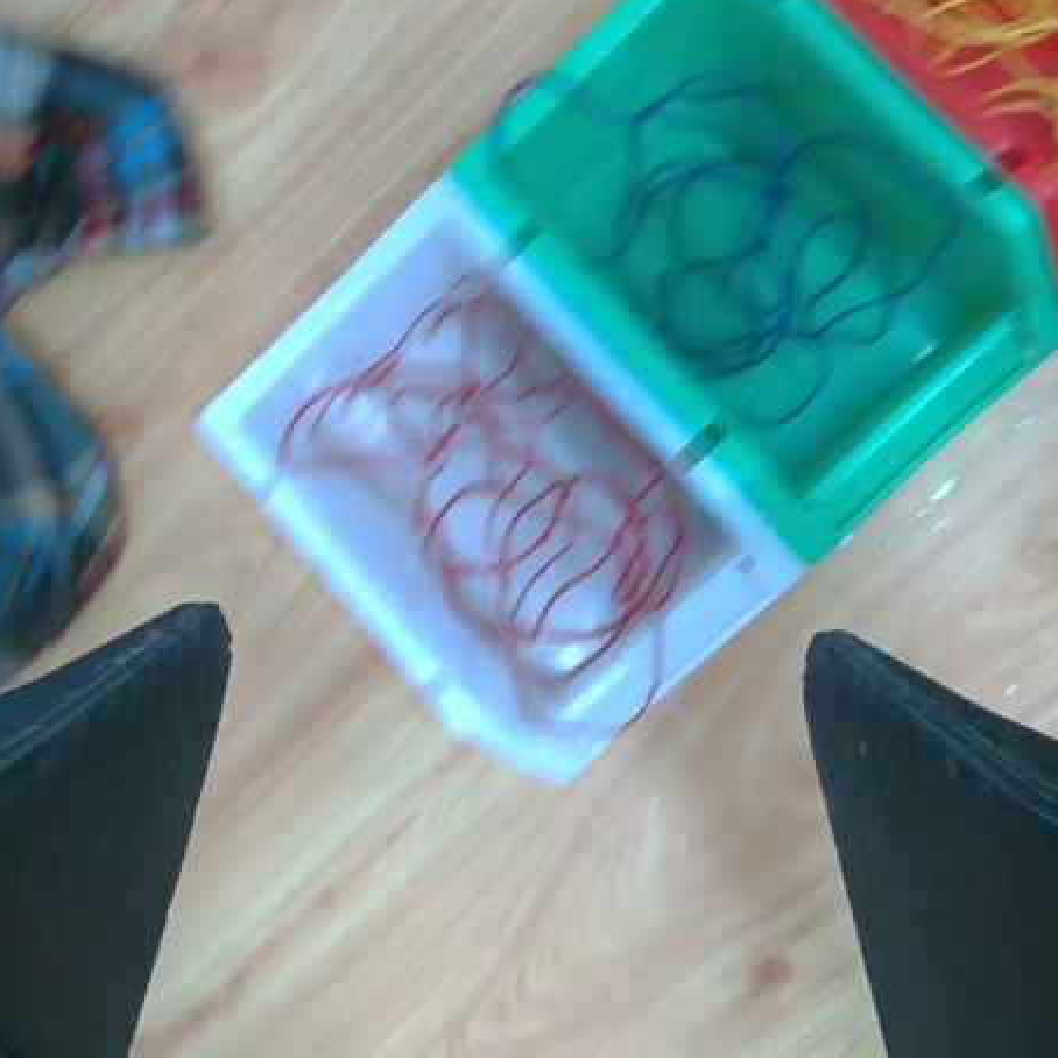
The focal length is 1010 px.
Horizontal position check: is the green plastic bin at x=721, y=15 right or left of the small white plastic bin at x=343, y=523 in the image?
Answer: right
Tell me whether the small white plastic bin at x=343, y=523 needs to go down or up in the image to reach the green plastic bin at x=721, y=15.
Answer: up
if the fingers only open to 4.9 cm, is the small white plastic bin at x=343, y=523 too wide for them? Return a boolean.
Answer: true
